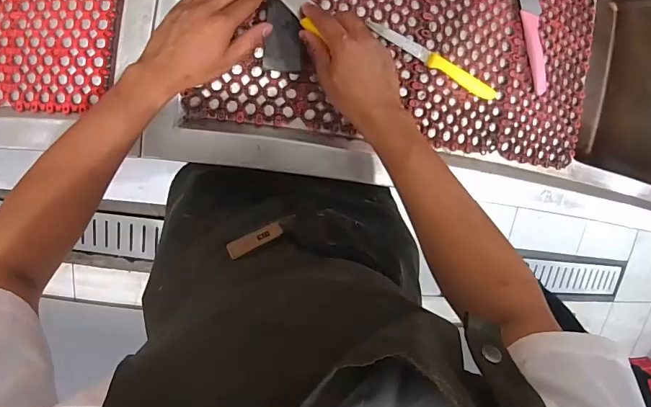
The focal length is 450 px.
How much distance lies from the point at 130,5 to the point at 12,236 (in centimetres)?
31.0

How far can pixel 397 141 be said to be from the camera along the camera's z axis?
1.412ft

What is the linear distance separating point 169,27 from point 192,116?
0.415 ft

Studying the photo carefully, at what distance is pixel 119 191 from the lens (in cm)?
133.7

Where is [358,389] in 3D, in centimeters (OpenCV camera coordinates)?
(1.8, 9.7, 21.8)

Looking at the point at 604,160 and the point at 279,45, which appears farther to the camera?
the point at 604,160

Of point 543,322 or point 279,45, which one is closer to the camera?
point 543,322

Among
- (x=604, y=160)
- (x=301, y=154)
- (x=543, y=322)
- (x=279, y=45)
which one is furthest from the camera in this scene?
(x=604, y=160)

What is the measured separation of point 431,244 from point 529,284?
0.329 ft

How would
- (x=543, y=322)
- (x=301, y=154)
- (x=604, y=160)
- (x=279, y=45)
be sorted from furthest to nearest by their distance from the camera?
(x=604, y=160)
(x=301, y=154)
(x=279, y=45)
(x=543, y=322)

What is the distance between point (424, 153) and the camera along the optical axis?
428 mm

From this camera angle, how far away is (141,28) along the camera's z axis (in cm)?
46.1

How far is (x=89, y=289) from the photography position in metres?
1.370

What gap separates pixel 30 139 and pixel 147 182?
0.905 m

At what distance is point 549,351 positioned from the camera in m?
0.307

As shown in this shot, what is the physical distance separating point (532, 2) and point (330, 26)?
315 millimetres

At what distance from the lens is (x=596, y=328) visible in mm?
1866

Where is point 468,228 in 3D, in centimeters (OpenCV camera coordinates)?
(12.9, 2.2, 38.8)

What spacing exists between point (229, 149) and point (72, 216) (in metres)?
0.223

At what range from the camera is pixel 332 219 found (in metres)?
0.524

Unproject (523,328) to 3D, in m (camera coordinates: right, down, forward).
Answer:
(0.180, 0.111, 0.363)

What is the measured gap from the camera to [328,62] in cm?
44.0
